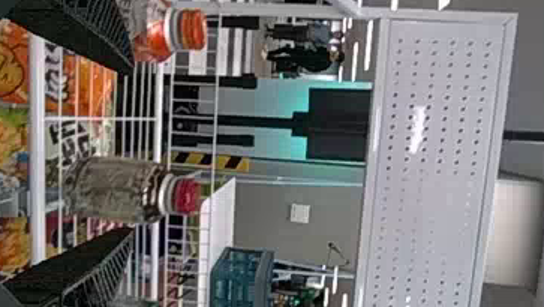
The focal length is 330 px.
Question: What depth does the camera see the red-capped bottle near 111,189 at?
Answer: approximately 30.9 cm

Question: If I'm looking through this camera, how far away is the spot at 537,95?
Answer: approximately 224.2 cm

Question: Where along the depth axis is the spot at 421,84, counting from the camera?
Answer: approximately 48.7 cm

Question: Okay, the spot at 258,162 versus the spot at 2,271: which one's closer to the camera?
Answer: the spot at 2,271

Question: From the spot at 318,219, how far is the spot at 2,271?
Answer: approximately 187.9 cm

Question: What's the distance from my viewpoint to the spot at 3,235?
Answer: approximately 48.2 cm

